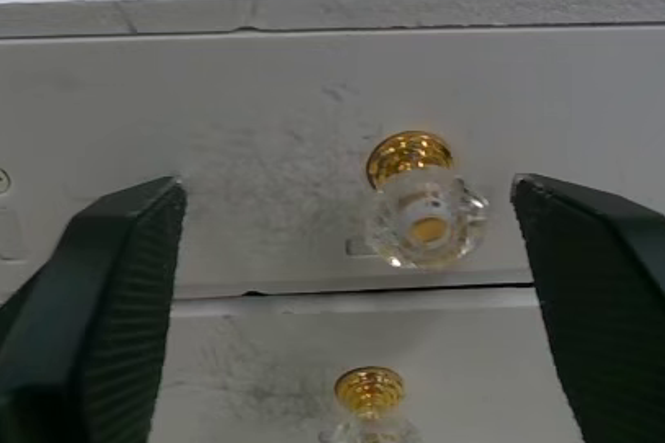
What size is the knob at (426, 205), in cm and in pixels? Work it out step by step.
Physical span: about 2.1 cm
Edges: (425, 268), (428, 133)
Apparent span = sqrt((428 - 425)^2 + (268 - 133)^2) = 135 px
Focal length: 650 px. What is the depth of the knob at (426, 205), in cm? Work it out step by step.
Distance = focal length * physical span / apparent span = 650 * 2.1 / 135 = 10.1 cm
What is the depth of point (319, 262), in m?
0.109
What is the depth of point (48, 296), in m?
0.065
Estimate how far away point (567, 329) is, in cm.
8.1
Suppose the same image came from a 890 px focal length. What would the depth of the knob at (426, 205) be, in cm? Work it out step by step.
Distance = focal length * physical span / apparent span = 890 * 2.1 / 135 = 13.8 cm
